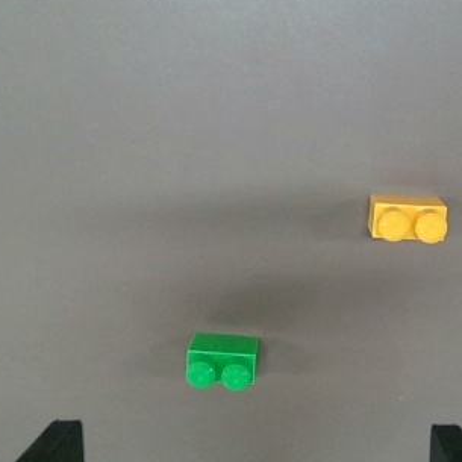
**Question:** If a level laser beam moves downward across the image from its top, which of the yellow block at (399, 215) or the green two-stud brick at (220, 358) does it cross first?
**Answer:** The yellow block

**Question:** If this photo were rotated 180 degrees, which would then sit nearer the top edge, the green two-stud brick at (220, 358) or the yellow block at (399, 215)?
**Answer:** The green two-stud brick

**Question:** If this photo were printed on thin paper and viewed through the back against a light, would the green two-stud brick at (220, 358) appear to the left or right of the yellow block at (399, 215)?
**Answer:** Right

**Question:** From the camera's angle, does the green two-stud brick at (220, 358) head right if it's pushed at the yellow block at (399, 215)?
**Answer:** Yes

